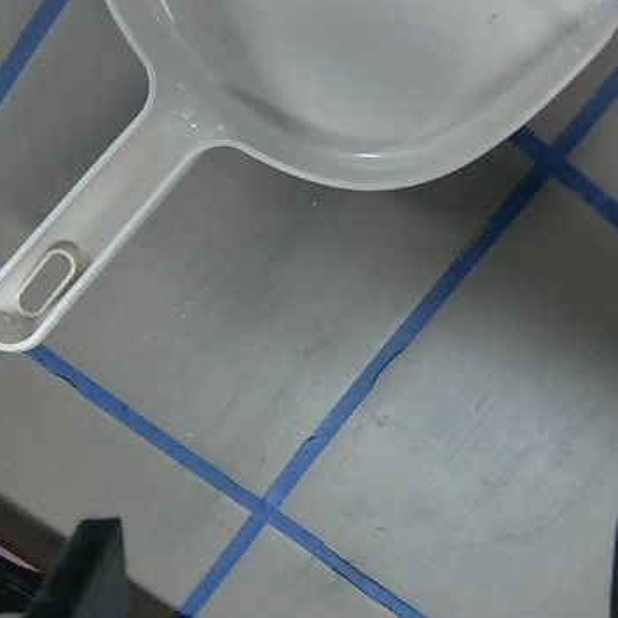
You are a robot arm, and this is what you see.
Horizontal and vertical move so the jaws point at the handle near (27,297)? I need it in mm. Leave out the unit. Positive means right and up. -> (-130, 16)
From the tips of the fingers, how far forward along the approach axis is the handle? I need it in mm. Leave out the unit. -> 174
